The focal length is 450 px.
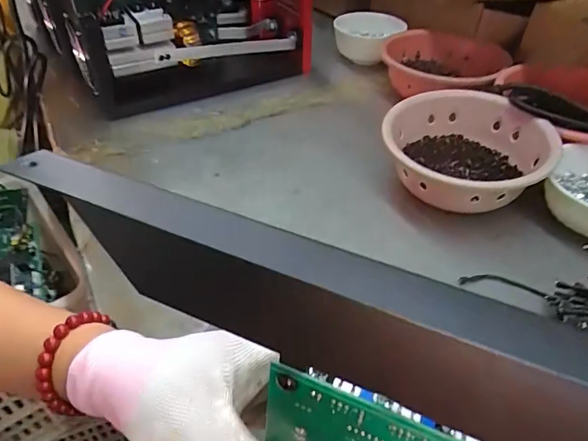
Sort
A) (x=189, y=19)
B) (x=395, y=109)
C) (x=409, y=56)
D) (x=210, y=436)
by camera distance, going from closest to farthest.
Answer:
(x=210, y=436), (x=395, y=109), (x=189, y=19), (x=409, y=56)

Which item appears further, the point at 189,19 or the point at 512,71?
the point at 189,19

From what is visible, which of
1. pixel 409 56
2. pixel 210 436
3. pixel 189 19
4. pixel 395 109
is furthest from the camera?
pixel 409 56

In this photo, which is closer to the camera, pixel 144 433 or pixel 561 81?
pixel 144 433

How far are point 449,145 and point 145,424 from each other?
1.531 feet

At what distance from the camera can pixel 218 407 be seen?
204 millimetres

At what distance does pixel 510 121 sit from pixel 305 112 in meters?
0.278

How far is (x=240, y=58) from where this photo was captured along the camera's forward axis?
2.442 feet

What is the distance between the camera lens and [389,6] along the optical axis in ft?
2.581

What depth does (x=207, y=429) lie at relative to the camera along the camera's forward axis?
0.196m

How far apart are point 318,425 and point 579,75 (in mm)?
625

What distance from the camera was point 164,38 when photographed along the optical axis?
66.2 cm

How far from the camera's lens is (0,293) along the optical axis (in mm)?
279

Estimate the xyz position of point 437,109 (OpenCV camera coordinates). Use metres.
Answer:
(0.179, -0.138, 0.558)

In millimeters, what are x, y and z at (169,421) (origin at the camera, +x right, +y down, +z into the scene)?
(-56, 90, 201)

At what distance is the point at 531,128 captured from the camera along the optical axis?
502 millimetres

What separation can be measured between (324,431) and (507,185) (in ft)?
1.129

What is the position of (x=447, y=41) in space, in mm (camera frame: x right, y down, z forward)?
(250, -293, 733)

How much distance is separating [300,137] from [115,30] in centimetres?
29.1

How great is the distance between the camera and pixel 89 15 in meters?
0.587

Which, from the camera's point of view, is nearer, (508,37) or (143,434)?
(143,434)

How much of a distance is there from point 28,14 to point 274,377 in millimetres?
917

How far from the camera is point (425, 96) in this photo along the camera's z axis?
0.556 meters
